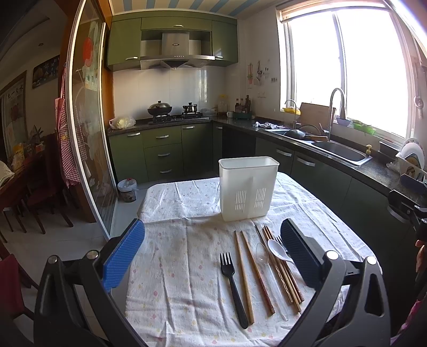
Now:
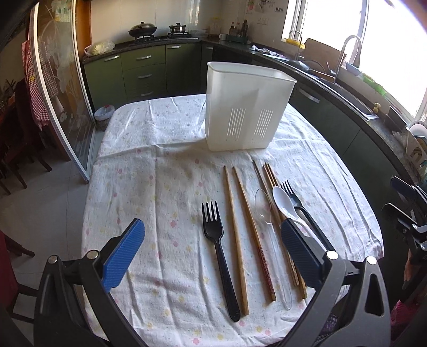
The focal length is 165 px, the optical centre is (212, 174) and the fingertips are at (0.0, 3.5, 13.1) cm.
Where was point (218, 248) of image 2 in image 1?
[231, 280]
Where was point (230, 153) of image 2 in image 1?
[239, 221]
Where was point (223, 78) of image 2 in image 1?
[229, 172]
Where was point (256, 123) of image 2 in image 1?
[254, 199]
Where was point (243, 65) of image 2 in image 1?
[243, 159]
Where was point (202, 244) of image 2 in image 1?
[220, 279]
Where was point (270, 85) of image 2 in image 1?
[260, 172]
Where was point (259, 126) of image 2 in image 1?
[257, 201]
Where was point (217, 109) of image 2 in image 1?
[227, 193]
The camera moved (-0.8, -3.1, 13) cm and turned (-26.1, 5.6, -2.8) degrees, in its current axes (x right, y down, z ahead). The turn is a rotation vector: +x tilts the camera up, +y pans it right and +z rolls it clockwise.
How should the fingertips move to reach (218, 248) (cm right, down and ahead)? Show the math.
Match in image 1: (231, 280)
Lens distortion: too large to triangulate
Depth by eye ~ 19.8 cm
Right of the camera ~ 0.8 cm
Down from the camera ~ 9.5 cm
Offset = (right, down, depth) - fingertips = (0.8, 9.5, 19.8) - (0.0, 3.5, 13.1) = (0.8, 6.0, 6.7) cm
Between the fingers? no
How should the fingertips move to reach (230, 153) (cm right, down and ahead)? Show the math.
Match in image 1: (239, 221)
Lens distortion: small
Without the rotation = (239, 221) rotated by (26.1, -5.6, 2.8) degrees = (222, 145)
Disparity in x = 222 - 230 = -8 px, too small to triangulate
Depth by eye ~ 31.2 cm
Right of the camera ~ 3.6 cm
Down from the camera ~ -4.2 cm
Offset = (right, down, depth) - fingertips = (3.6, -4.2, 31.2) - (0.0, 3.5, 13.1) = (3.6, -7.7, 18.1) cm
Between the fingers? no
